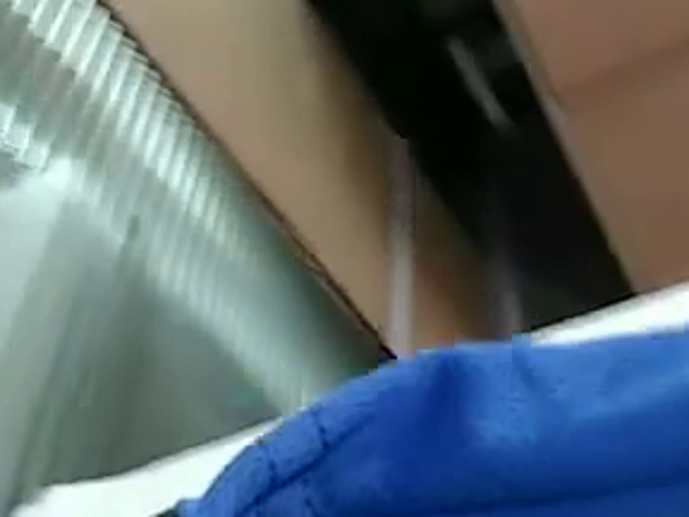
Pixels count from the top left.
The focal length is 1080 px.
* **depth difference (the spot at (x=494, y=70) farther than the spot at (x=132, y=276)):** 1.37 meters
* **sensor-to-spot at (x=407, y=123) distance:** 2.30 meters
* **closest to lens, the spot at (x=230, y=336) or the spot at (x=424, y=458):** The spot at (x=424, y=458)
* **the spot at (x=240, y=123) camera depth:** 1.60 meters
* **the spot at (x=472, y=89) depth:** 2.57 meters
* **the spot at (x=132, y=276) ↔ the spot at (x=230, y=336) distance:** 0.17 meters
